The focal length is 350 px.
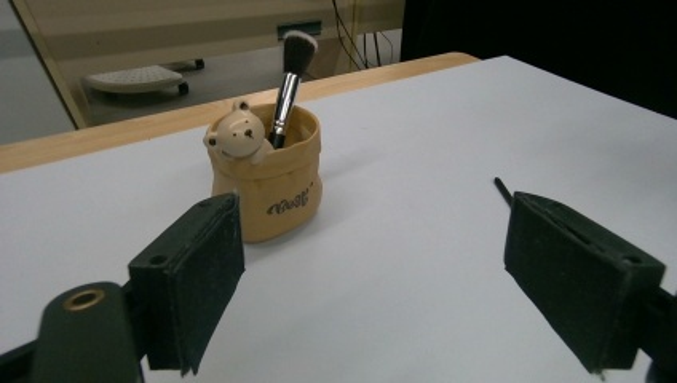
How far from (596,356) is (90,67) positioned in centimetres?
149.1

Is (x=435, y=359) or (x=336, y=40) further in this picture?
(x=336, y=40)

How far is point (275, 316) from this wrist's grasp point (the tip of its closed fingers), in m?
0.133

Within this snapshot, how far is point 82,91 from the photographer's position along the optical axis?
1550mm

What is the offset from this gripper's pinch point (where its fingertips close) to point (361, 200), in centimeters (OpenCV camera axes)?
(1.0, 0.0, 19.0)

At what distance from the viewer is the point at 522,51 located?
1.159 metres

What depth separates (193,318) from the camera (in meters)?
0.070

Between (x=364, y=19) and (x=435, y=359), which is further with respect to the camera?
(x=364, y=19)

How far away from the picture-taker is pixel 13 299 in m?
0.216

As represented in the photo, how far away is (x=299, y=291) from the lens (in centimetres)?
23.0

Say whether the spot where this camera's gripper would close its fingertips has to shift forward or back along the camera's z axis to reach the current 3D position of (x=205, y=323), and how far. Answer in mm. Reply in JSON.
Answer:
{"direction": "back", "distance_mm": 38}

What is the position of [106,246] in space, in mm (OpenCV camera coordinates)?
(-170, 40, 251)

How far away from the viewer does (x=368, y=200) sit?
0.997 feet

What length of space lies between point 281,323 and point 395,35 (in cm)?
209.7

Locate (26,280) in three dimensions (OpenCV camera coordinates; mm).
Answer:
(-206, 59, 227)

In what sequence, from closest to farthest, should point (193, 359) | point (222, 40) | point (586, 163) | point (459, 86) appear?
point (193, 359)
point (586, 163)
point (459, 86)
point (222, 40)

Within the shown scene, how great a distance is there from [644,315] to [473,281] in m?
0.188

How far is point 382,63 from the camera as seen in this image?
2.097m

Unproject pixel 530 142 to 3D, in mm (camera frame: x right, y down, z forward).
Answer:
(219, -55, 395)

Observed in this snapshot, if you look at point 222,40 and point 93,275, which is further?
point 222,40

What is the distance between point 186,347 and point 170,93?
2.016 metres

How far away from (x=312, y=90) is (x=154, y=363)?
0.487 metres

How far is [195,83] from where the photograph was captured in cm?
190.3

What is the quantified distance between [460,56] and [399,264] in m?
0.564

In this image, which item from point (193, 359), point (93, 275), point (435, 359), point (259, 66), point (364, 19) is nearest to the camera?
point (193, 359)

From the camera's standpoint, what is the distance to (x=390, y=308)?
0.731 ft

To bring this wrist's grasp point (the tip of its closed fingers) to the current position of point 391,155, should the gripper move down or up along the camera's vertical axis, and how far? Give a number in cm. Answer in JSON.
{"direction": "up", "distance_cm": 4.4}
